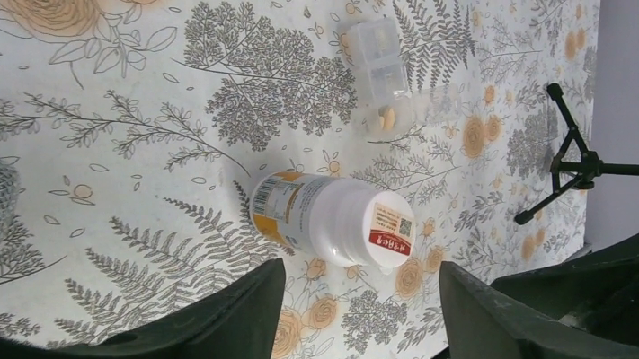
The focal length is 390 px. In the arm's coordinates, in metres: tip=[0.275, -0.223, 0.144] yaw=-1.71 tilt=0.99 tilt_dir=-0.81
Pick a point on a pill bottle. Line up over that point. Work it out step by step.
Pill bottle: at (328, 215)
Spot straight below the gripper: (217, 224)
Gap right in the image ≈ 0.023 m
Gap up in the image ≈ 0.012 m
Image right, in the arm's axes = (cos(yaw), sin(yaw)) = (cos(-1.71), sin(-1.71)) = (-0.139, -0.990)
Image up, in the arm's axes = (-sin(yaw), cos(yaw)) = (0.990, -0.139)
Move = gap right × image right + gap up × image up = 0.023 × (-0.139, -0.990) + 0.012 × (0.990, -0.139) = (0.009, -0.024) m
Goal = tip + move = (0.275, -0.223) + (0.009, -0.024) = (0.284, -0.247) m
Length of the move = √(0.009² + (-0.024)²) = 0.026 m
Already lined up (within 0.02 m)? 0.026 ≥ 0.02, so no
